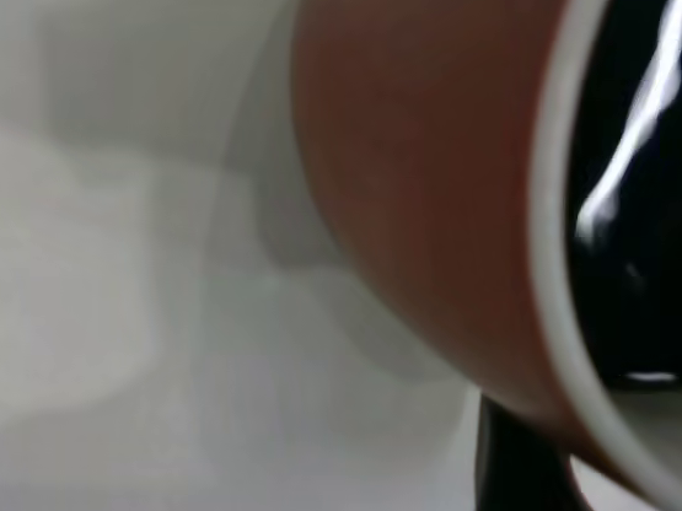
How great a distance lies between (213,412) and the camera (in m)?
0.17

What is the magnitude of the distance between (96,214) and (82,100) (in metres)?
0.02

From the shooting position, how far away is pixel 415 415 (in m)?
0.18

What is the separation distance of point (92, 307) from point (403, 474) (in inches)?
3.23

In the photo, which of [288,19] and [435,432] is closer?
[288,19]

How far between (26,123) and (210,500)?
9.0 cm

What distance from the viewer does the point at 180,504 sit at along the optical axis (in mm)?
170

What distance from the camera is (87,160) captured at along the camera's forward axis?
0.15 metres

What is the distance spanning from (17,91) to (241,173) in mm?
43

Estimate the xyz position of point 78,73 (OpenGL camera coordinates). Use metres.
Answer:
(-0.049, 0.034, -0.142)

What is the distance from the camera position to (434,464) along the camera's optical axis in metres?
0.18

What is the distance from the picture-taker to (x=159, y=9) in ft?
0.46

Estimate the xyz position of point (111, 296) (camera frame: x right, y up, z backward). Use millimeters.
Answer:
(-47, -8, -154)

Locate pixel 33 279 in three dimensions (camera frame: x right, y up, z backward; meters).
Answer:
(-0.060, -0.005, -0.150)

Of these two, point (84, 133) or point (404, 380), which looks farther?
point (404, 380)

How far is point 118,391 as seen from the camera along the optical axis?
16.0cm

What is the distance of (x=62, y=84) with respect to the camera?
14.2 centimetres

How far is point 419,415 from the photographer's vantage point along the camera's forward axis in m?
0.18

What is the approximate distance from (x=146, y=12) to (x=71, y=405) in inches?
3.19

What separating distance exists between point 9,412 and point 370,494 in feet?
0.27

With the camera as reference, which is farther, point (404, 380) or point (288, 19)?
point (404, 380)
